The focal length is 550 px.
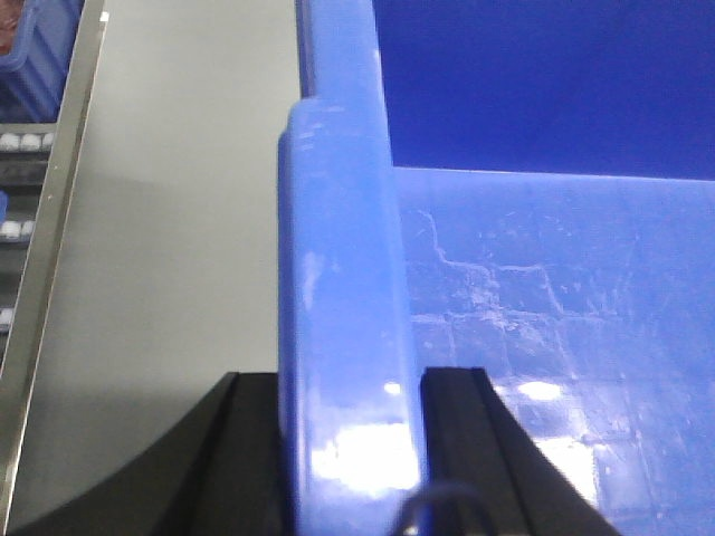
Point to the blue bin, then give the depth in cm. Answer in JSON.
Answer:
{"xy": [535, 312], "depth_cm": 29.8}

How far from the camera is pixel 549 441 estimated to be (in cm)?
27.4

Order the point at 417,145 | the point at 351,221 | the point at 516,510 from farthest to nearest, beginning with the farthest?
1. the point at 417,145
2. the point at 351,221
3. the point at 516,510

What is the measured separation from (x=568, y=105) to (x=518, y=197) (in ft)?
0.206

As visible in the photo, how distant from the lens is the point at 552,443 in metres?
0.274

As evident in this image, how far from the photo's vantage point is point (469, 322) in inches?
11.36

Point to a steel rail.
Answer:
(57,223)

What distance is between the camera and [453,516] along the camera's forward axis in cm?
7.4

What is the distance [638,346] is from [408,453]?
0.878 feet

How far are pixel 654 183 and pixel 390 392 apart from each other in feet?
1.044

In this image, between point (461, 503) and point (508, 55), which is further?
point (508, 55)

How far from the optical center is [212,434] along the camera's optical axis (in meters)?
0.087

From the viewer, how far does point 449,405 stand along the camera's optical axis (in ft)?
0.300

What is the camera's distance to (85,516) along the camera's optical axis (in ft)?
0.218

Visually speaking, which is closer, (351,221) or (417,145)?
(351,221)

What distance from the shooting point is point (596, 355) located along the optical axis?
0.966 feet

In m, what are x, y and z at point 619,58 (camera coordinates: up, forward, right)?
(0.083, 0.246, 0.121)

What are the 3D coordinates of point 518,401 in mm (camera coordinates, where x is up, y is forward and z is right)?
(-78, 279, 87)
